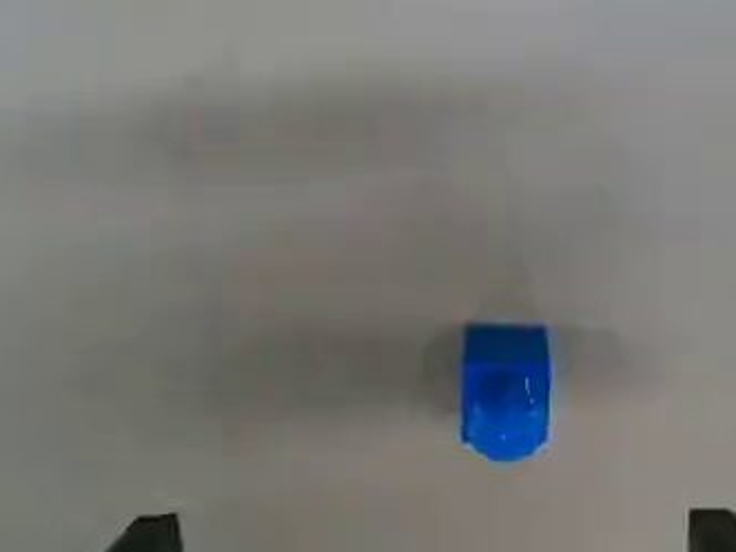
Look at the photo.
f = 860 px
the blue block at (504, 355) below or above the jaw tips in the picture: above
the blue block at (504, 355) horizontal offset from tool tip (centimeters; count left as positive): -1.3
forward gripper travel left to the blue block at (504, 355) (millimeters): 143
